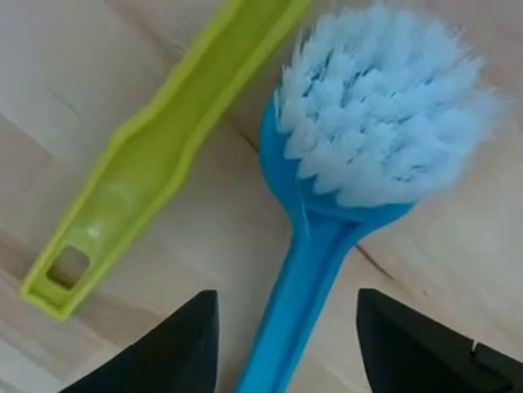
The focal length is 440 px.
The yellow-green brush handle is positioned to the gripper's left.
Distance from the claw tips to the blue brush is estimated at 53mm.
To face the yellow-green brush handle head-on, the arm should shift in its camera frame up.
